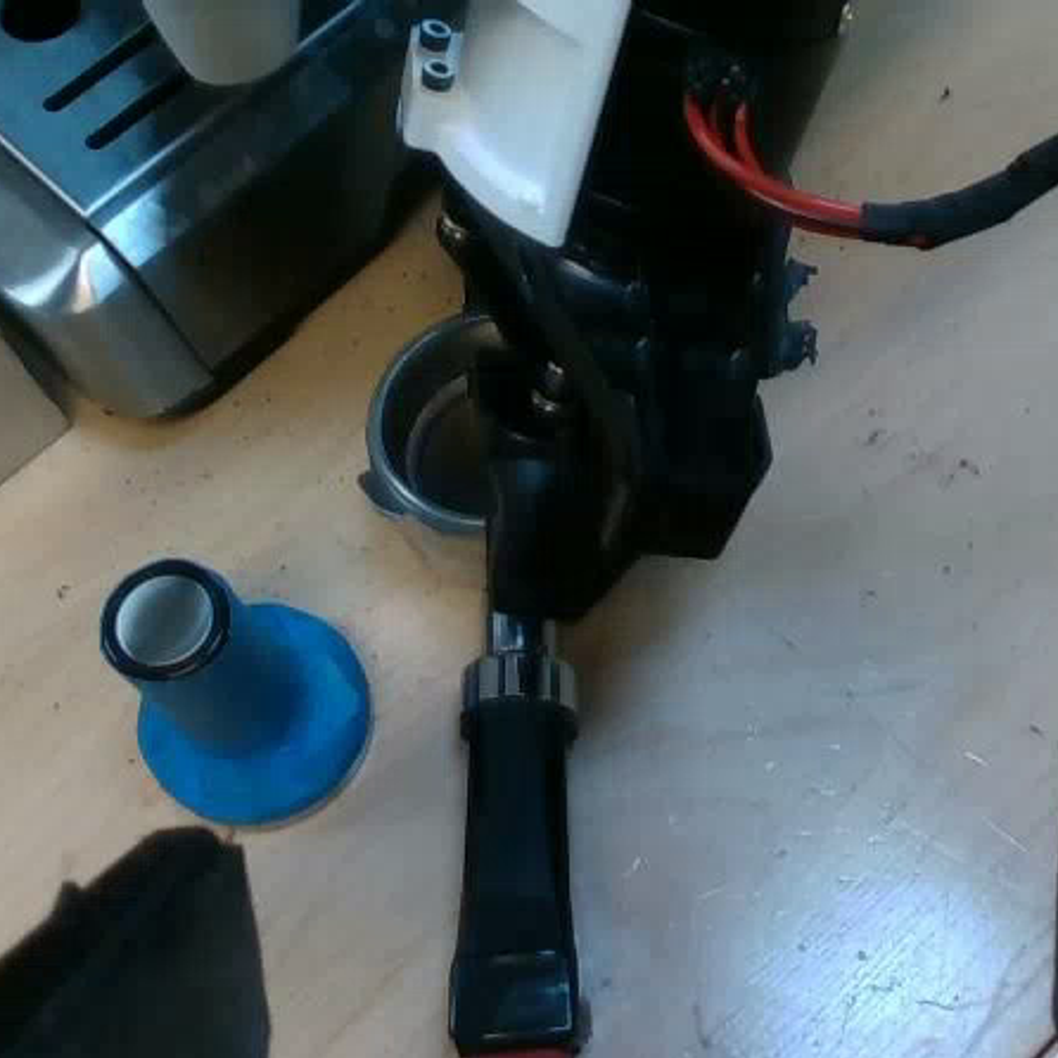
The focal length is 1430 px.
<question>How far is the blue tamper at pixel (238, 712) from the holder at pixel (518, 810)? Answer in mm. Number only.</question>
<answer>59</answer>
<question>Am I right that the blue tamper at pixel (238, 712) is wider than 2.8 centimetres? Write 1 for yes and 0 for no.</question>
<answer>1</answer>
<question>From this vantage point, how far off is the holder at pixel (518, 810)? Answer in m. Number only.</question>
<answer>0.295</answer>
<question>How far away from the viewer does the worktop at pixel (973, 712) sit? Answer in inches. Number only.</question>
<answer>12.8</answer>
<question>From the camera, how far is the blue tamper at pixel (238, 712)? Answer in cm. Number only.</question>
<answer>28.8</answer>
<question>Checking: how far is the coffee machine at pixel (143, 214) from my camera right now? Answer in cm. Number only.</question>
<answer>31.6</answer>
